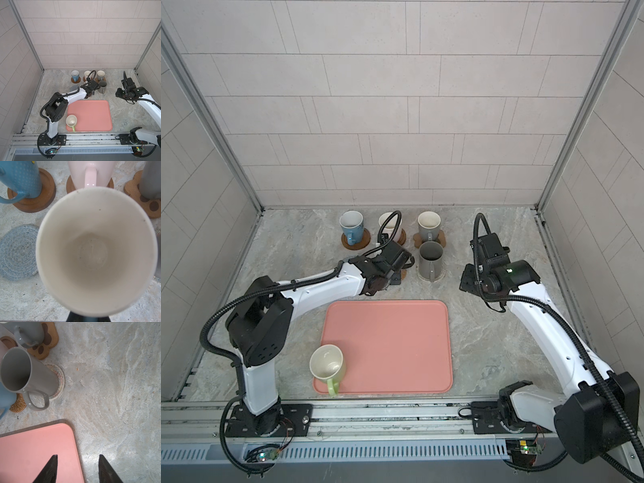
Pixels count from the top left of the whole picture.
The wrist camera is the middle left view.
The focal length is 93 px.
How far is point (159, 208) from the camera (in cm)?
20.5
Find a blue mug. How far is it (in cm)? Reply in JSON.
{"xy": [19, 175], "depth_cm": 15.1}
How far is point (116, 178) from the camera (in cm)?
23.2
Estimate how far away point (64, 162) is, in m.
0.25
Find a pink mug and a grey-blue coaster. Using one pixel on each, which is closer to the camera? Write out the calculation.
Pink mug: pixel (79, 168), depth ≈ 12.9 cm
Grey-blue coaster: pixel (16, 252), depth ≈ 19.0 cm
Comparison: 12.9 < 19.0
Closer to the camera: pink mug
